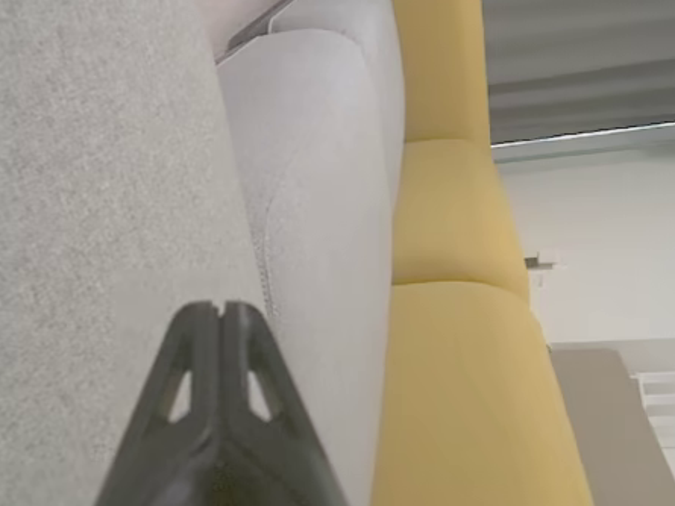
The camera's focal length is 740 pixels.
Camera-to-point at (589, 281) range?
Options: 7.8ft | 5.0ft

7.8ft

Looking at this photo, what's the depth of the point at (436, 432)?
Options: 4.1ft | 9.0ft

4.1ft

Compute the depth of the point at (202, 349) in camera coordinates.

0.3ft

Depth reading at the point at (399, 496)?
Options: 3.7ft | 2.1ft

3.7ft

